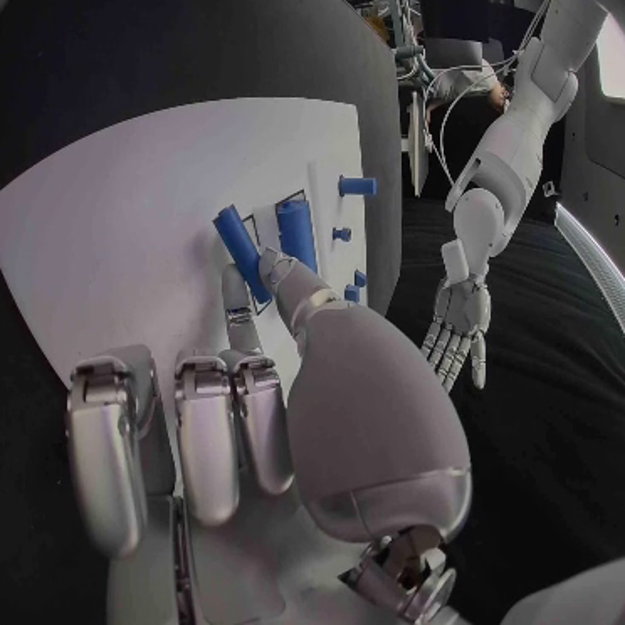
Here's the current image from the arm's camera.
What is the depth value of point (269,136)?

approximately 0.16 meters

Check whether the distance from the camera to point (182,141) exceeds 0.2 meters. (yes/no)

no

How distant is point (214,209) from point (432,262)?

approximately 1.75 meters

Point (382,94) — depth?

approximately 0.40 meters

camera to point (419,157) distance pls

approximately 1.37 meters

